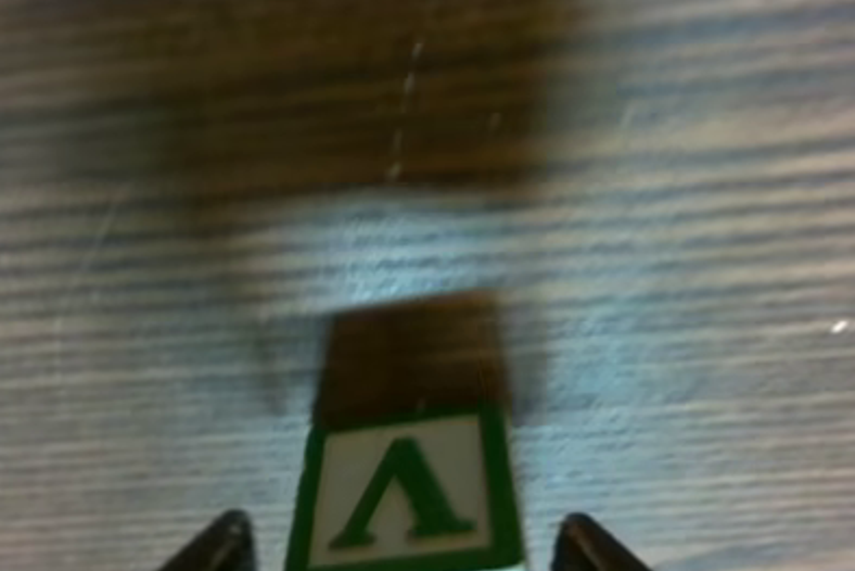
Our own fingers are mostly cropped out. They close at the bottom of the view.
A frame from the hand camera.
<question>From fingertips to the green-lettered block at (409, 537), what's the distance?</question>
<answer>9 millimeters</answer>
